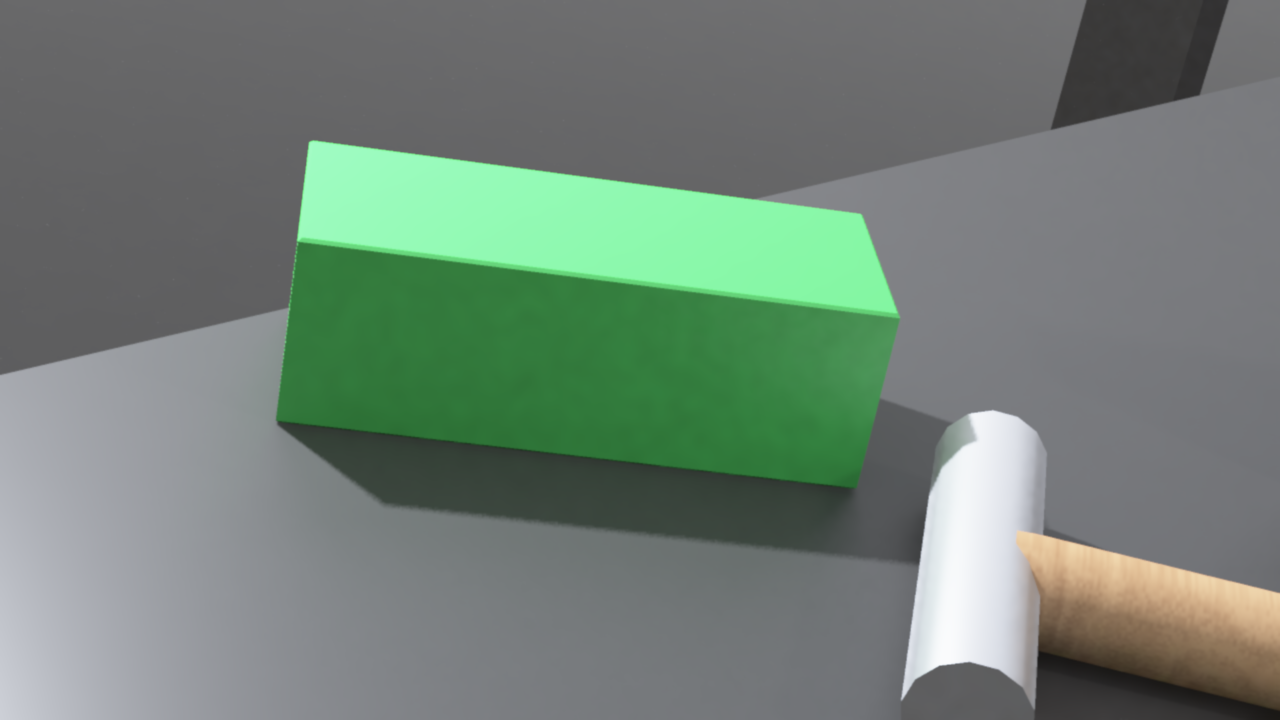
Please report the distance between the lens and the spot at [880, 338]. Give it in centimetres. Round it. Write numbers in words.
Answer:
fifty-six centimetres
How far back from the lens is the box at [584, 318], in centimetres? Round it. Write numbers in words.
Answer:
fifty-five centimetres
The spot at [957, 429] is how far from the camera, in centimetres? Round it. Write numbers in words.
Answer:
fifty-seven centimetres
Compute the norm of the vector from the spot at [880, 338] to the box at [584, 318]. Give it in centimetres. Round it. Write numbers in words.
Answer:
seven centimetres
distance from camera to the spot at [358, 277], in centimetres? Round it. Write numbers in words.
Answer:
fifty-four centimetres
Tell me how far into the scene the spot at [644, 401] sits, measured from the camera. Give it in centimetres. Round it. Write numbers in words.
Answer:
fifty-six centimetres
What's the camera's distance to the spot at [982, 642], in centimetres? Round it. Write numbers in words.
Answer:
forty-eight centimetres
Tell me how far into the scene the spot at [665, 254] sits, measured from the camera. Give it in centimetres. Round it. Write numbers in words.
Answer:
fifty-six centimetres
